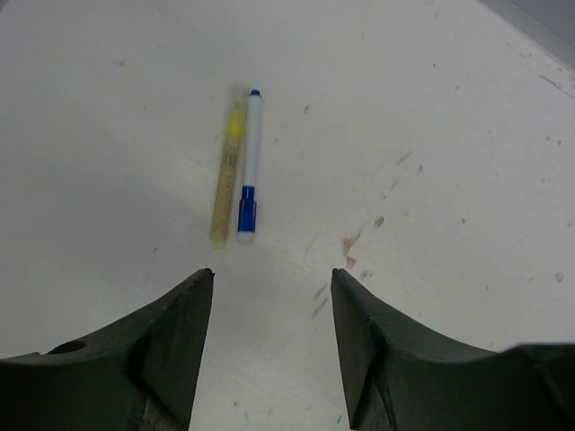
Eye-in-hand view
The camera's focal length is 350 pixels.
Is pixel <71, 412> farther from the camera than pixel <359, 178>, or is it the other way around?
pixel <359, 178>
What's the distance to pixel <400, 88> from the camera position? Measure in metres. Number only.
0.275
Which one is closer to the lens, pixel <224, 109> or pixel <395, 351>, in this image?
pixel <395, 351>
